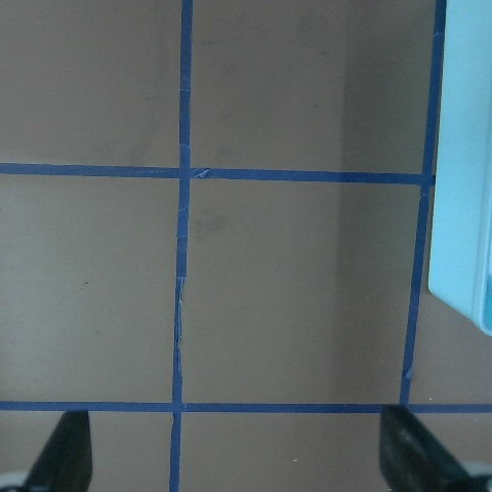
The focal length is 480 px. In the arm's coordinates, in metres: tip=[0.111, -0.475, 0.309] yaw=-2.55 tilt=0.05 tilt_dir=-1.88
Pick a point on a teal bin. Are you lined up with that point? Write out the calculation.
Teal bin: pixel (476, 260)
Going straight down, the gripper lands at: (197, 279)
Offset right in the picture ≈ 0.232 m
Offset up in the picture ≈ 0.020 m
Picture right, in the arm's axes = (cos(yaw), sin(yaw)) = (cos(-2.55), sin(-2.55)) = (-0.830, -0.558)
Picture up, in the arm's axes = (-sin(yaw), cos(yaw)) = (0.558, -0.830)
Move = offset right × picture right + offset up × picture up = 0.232 × (-0.830, -0.558) + 0.020 × (0.558, -0.830) = (-0.181, -0.146) m
Target = tip + move = (0.111, -0.475) + (-0.181, -0.146) = (-0.070, -0.621) m
Length of the move = √((-0.181)² + (-0.146)²) = 0.233 m
Lined up (within 0.02 m)? 0.233 ≥ 0.02, so no
